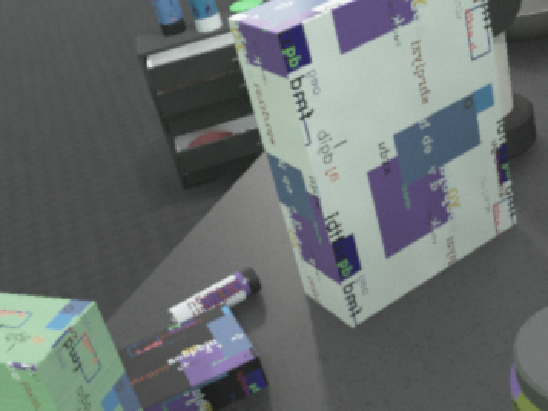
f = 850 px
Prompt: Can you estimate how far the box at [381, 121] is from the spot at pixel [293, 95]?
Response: 0.07 metres

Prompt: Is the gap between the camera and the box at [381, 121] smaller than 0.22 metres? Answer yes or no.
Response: no

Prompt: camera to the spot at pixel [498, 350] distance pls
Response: 0.54 metres

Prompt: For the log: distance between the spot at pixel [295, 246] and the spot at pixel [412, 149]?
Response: 0.11 metres

